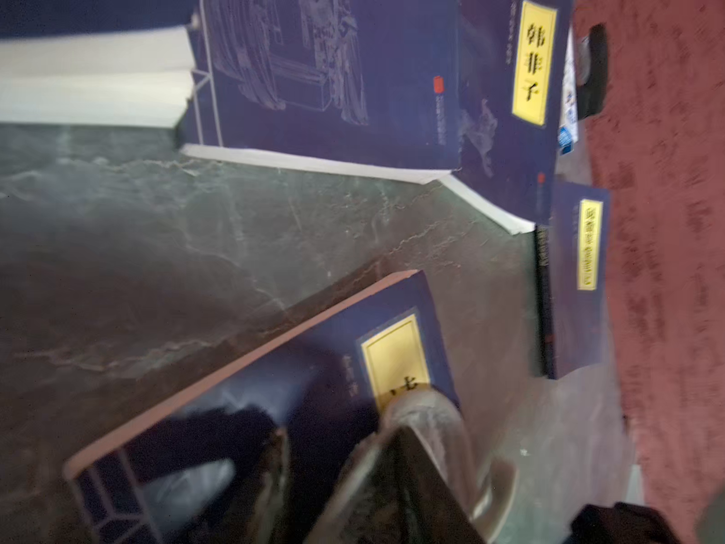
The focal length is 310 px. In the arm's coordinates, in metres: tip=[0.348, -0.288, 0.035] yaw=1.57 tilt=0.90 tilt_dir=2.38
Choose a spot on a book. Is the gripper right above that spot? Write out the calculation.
Book: pixel (153, 478)
Going straight down, the gripper lands at: (310, 427)
Error right in the picture ≈ -0.048 m
Error up in the picture ≈ -0.001 m
Picture right, in the arm's axes = (cos(yaw), sin(yaw)) = (cos(1.57), sin(1.57)) = (0.001, 1.000)
Picture up, in the arm's axes = (-sin(yaw), cos(yaw)) = (-1.000, 0.001)
Move = error right · picture right + error up · picture up = -0.048 · (0.001, 1.000) + (-0.001) · (-1.000, 0.001) = (0.001, -0.048) m
Goal = tip + move = (0.348, -0.288) + (0.001, -0.048) = (0.349, -0.336) m
Length of the move = √(0.001² + (-0.048)²) = 0.048 m
Lined up (within 0.02 m)? 0.048 ≥ 0.02, so no
